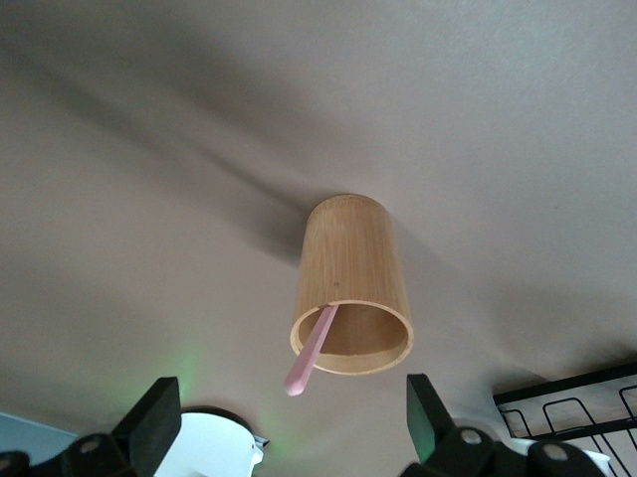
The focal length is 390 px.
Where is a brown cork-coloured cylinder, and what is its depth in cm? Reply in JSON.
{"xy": [350, 260], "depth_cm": 26.4}
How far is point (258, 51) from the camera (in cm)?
26.6
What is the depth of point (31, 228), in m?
0.376
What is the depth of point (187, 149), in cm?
31.5
